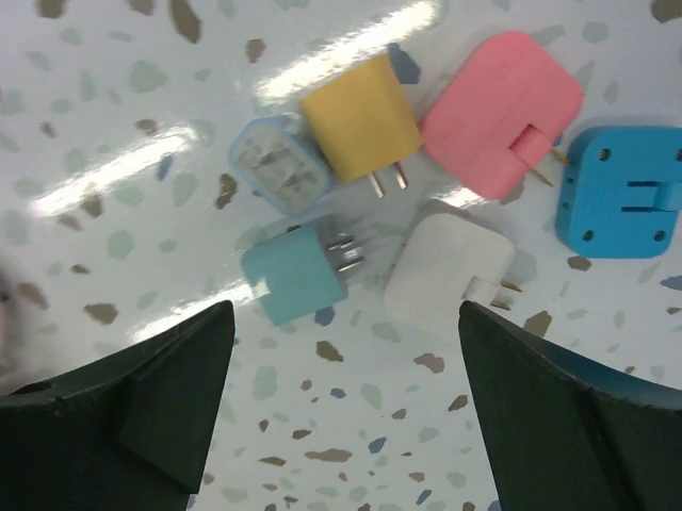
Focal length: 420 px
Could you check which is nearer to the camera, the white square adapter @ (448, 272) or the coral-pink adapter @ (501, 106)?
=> The coral-pink adapter is closest.
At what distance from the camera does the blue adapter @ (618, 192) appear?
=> 0.200 meters or so.
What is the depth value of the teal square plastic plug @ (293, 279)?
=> I'd estimate 0.208 meters.
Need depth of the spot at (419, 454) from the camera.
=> Close to 0.281 meters.
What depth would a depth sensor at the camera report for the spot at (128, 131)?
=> Roughly 0.210 meters.
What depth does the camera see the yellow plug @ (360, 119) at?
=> The camera is 0.178 meters from the yellow plug @ (360, 119).
